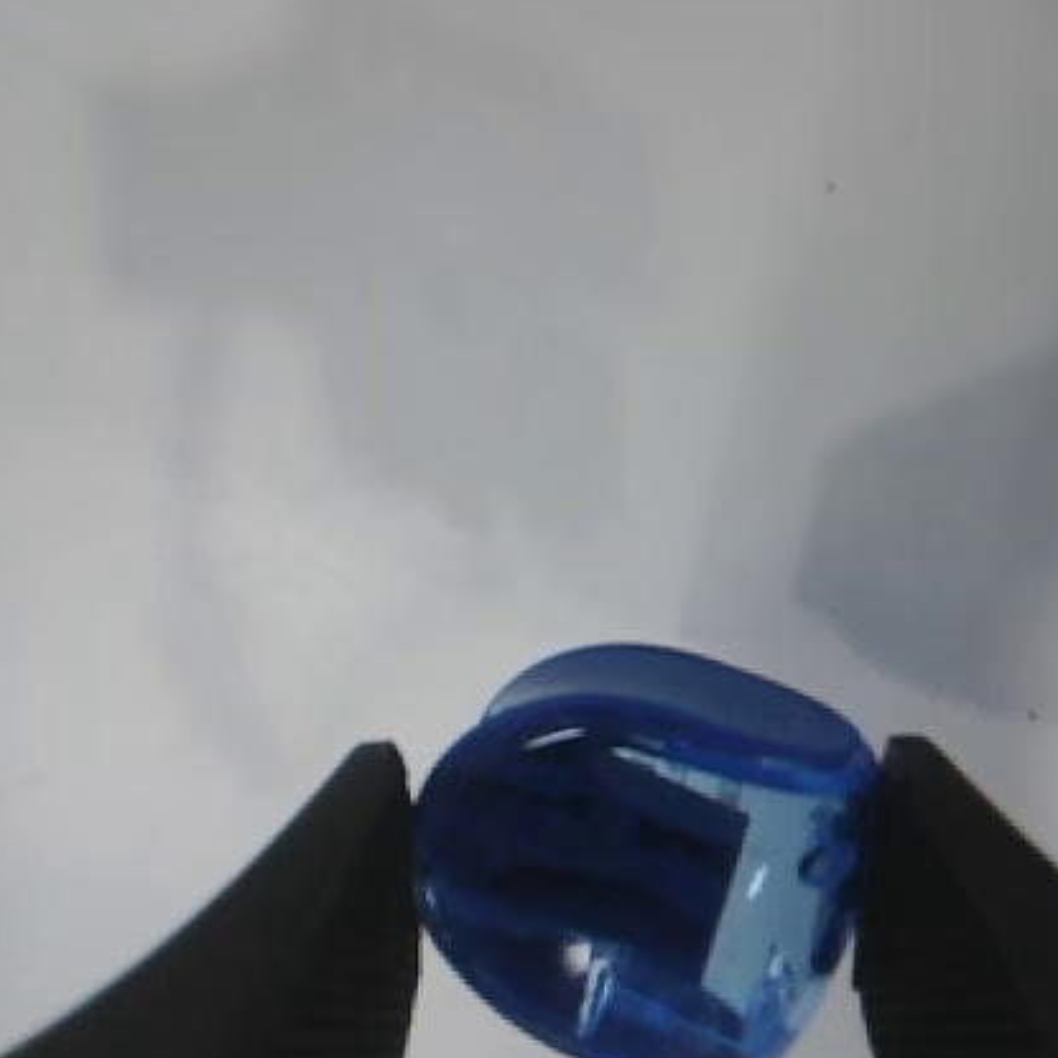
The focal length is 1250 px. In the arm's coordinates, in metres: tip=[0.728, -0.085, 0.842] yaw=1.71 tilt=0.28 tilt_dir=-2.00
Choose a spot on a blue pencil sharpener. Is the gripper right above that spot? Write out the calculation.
Blue pencil sharpener: at (636, 847)
Going straight down, the gripper lands at: (632, 774)
Error right in the image ≈ 0.003 m
Error up in the image ≈ 0.001 m
Image right, in the arm's axes = (cos(yaw), sin(yaw)) = (cos(1.71), sin(1.71)) = (-0.139, 0.990)
Image up, in the arm's axes = (-sin(yaw), cos(yaw)) = (-0.990, -0.139)
Move = error right * image right + error up * image up = 0.003 * (-0.139, 0.990) + 0.001 * (-0.990, -0.139) = (-0.001, 0.003) m
Target = tip + move = (0.728, -0.085) + (-0.001, 0.003) = (0.727, -0.082) m
Length of the move = sqrt((-0.001)^2 + 0.003^2) = 0.003 m
Lined up (within 0.02 m)? 0.003 < 0.02, so yes
